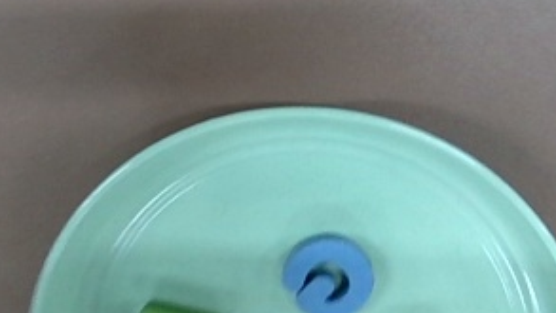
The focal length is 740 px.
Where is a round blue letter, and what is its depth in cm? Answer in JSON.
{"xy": [327, 276], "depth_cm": 26.6}
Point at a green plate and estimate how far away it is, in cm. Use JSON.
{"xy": [509, 283], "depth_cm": 26.4}
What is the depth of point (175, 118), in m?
0.264
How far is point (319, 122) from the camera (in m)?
0.241
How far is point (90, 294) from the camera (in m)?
0.271
